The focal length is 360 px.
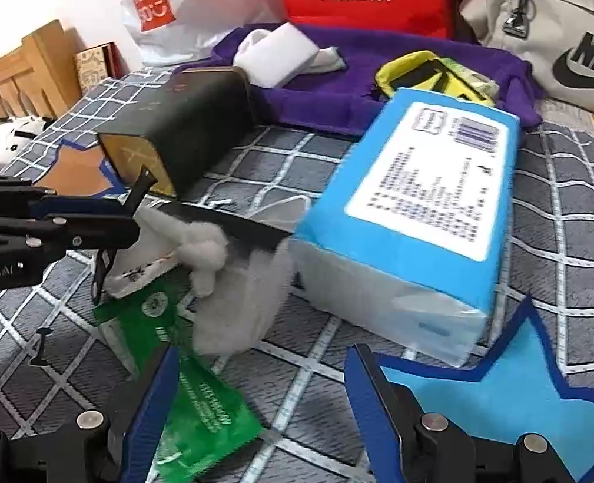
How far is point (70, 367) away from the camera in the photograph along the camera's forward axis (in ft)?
0.591

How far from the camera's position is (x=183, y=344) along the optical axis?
7.23 inches

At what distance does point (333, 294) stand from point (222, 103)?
192 millimetres

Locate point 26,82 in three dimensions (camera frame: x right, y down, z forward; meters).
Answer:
(-0.886, -0.556, 0.881)

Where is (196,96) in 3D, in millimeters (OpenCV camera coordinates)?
(-76, -114, 261)

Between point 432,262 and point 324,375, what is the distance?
0.073m

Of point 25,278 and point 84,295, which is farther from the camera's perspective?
point 84,295

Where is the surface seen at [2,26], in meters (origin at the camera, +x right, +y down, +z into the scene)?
(-1.052, -0.825, 0.823)

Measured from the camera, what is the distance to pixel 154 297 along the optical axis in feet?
0.672

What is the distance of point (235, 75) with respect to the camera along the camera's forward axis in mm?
286

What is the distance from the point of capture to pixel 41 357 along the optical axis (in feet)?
0.605

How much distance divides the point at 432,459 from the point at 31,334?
25.2cm

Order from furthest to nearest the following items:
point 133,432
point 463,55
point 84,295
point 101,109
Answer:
point 101,109
point 463,55
point 84,295
point 133,432

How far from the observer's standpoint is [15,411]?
0.156 meters

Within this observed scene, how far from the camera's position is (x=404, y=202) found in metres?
0.156

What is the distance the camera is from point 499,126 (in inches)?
7.43

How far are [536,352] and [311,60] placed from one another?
33.9 cm

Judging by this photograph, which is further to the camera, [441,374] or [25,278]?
[441,374]

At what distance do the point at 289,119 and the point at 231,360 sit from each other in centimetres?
21.5

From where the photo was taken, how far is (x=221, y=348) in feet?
0.590

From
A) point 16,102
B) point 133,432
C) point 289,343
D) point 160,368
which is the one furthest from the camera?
point 16,102

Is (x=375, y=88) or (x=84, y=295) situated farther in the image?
(x=375, y=88)

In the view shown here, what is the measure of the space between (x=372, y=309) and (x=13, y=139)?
137.3 centimetres
